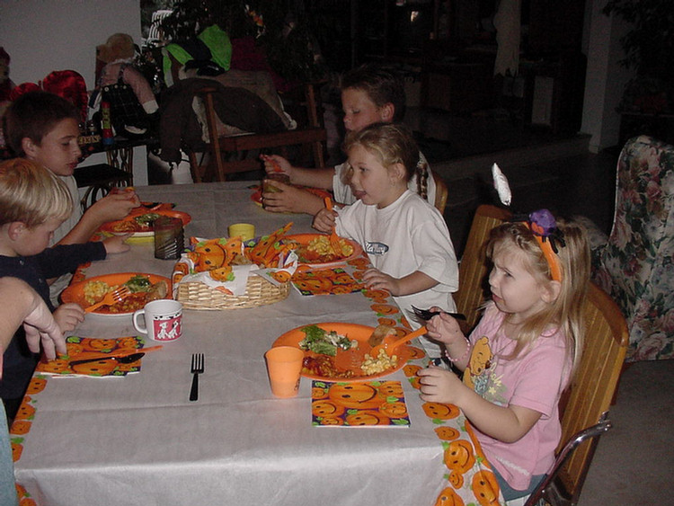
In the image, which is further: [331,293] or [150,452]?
[331,293]

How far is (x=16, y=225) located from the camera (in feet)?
4.88

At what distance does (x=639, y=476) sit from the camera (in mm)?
2215

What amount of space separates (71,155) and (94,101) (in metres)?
2.14

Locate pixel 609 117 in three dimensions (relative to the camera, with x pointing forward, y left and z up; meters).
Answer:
(7.01, -3.03, 1.51)

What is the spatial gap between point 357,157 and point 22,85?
2.95 meters

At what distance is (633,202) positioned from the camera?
2611mm

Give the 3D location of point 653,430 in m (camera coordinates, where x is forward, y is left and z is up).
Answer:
(2.49, -1.25, -0.70)

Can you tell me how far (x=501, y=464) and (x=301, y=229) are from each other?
44.9 inches

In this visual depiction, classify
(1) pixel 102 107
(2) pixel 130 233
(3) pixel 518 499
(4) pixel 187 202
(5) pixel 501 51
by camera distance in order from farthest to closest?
(5) pixel 501 51 > (1) pixel 102 107 > (4) pixel 187 202 > (2) pixel 130 233 > (3) pixel 518 499

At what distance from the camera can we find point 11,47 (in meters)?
4.07

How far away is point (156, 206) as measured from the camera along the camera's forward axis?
2389 millimetres

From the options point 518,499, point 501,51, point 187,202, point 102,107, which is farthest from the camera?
point 501,51

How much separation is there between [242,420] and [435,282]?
912 millimetres

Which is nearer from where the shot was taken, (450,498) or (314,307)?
(450,498)

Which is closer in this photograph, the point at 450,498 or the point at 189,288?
the point at 450,498

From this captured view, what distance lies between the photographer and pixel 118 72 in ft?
14.1

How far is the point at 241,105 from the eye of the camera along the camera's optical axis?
4.22m

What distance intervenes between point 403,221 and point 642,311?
4.32 feet

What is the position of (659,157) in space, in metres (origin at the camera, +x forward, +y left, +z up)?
(2.46, -1.26, 0.37)

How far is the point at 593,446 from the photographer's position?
129cm

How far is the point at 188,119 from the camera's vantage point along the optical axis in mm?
4055

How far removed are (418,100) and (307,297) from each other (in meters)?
7.90
